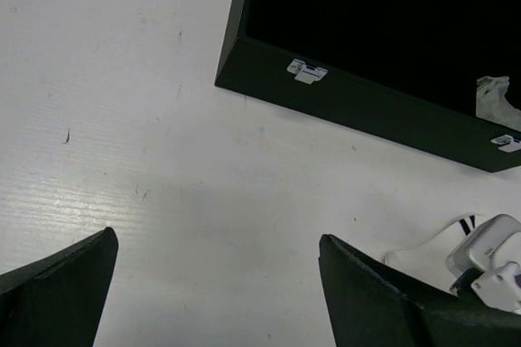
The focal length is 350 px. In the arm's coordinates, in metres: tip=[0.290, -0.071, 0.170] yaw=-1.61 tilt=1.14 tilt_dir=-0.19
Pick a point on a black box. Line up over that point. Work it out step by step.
Black box: at (393, 58)
Where the gripper would land: (167, 260)
Error right in the picture ≈ 0.207 m
Error up in the picture ≈ 0.203 m
Picture right, in the arm's axes = (cos(yaw), sin(yaw)) = (cos(-1.61), sin(-1.61)) = (-0.039, -0.999)
Picture up, in the arm's axes = (-sin(yaw), cos(yaw)) = (0.999, -0.039)
Move = error right × picture right + error up × picture up = 0.207 × (-0.039, -0.999) + 0.203 × (0.999, -0.039) = (0.195, -0.215) m
Target = tip + move = (0.290, -0.071) + (0.195, -0.215) = (0.485, -0.286) m
Distance to move = √(0.195² + (-0.215)²) = 0.290 m
Already lined up (within 0.02 m)? 0.290 ≥ 0.02, so no
